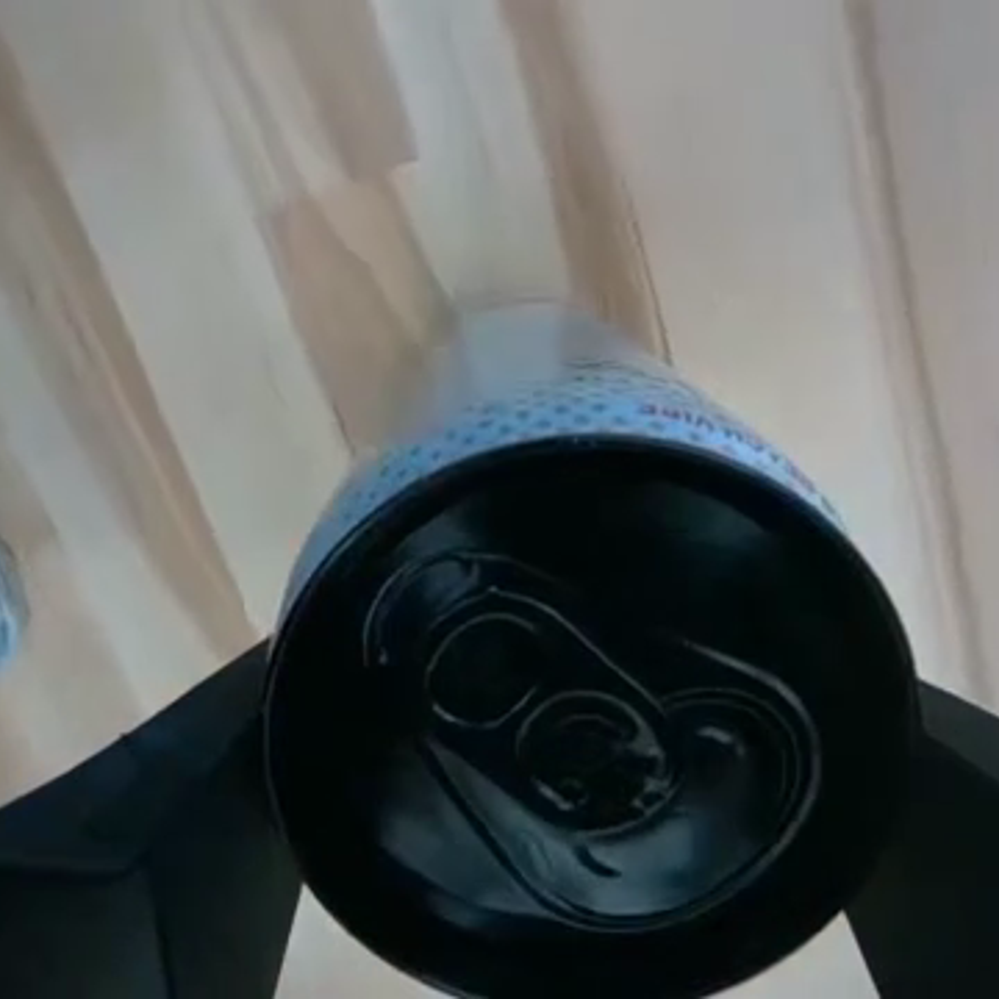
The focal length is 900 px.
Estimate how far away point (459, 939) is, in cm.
8.4
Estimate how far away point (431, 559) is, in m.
0.080
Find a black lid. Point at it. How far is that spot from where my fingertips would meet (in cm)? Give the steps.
Where the fingertips would meet: pixel (558, 666), depth ≈ 11.0 cm
Black lid: pixel (592, 684), depth ≈ 8.1 cm
Ahead = object depth - fingertip depth = 8.1 - 11.0 = -2.9 cm
Right of the fingertips ≈ 0.0 cm
Down from the fingertips ≈ -0.3 cm
Distance = √(ahead² + right² + down²) = √((-2.9)² + 0.0² + (-0.3)²) = 2.9 cm
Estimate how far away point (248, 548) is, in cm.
25.3
